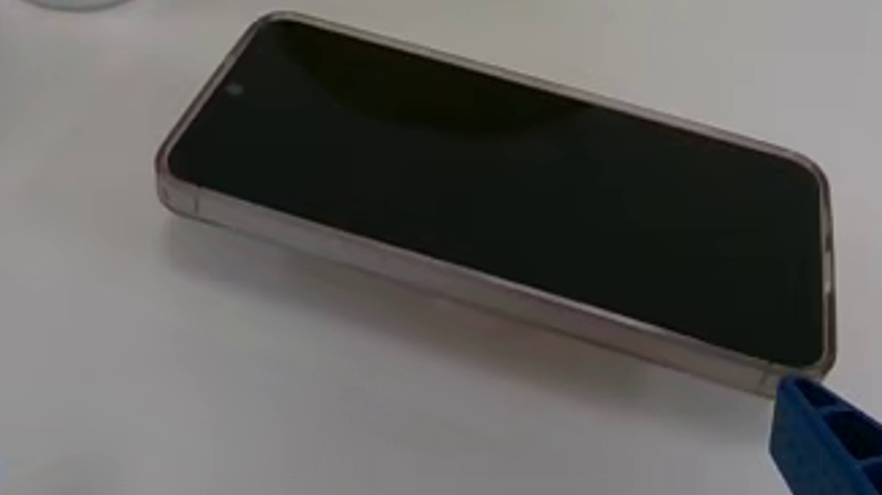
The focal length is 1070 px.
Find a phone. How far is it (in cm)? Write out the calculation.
Location: (615, 225)
Endpoints: (199, 97), (830, 289)
Size in the image = sqrt((830 - 199)**2 + (289 - 97)**2) = 660 px
Actual size ~ 16.1 cm
Depth = focal length * actual size / size in the image = 1070 * 16.1 / 660 = 26.1 cm
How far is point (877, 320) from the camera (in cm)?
29.5
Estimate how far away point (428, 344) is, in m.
0.27
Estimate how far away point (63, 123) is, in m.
0.32
